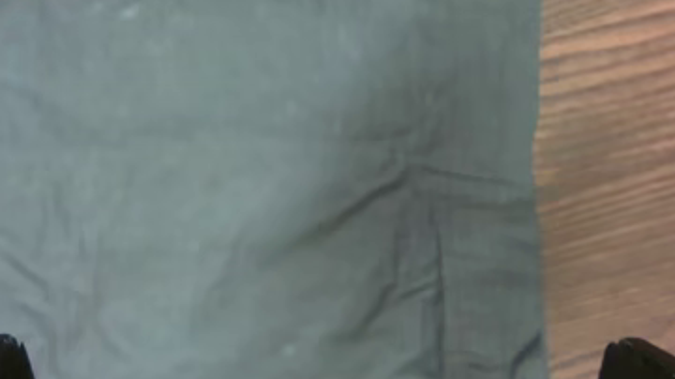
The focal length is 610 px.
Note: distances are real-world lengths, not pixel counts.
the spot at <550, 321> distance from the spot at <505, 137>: 100 mm
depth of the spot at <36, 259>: 343 mm
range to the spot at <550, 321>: 329 mm
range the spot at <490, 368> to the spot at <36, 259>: 259 mm
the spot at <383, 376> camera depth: 341 mm
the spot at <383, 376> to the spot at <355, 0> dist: 201 mm
